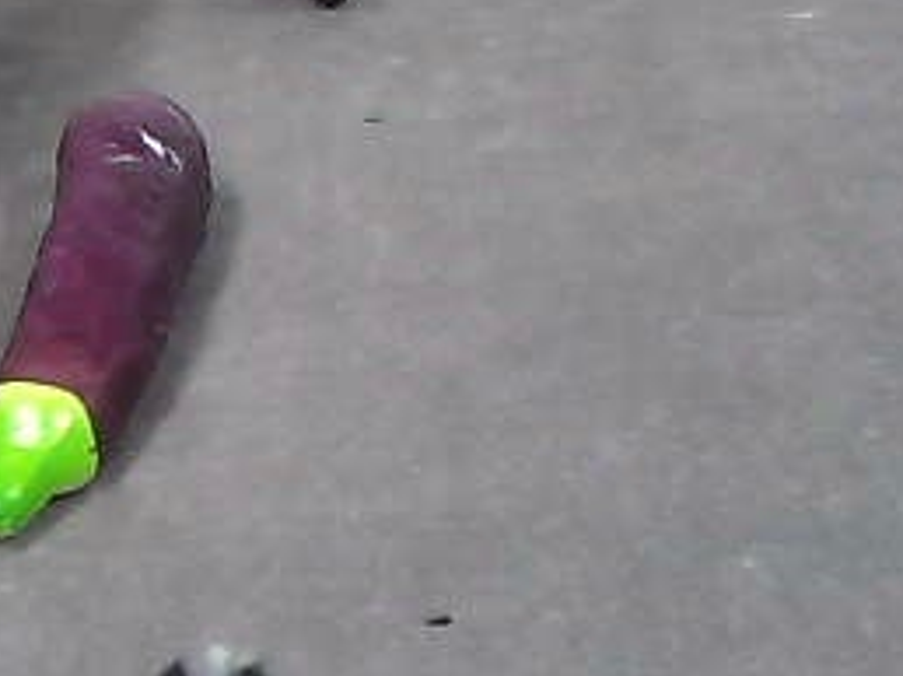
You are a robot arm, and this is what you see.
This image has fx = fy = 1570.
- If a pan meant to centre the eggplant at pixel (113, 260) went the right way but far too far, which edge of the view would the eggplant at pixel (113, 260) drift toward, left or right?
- right
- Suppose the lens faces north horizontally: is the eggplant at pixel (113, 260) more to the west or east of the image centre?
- west
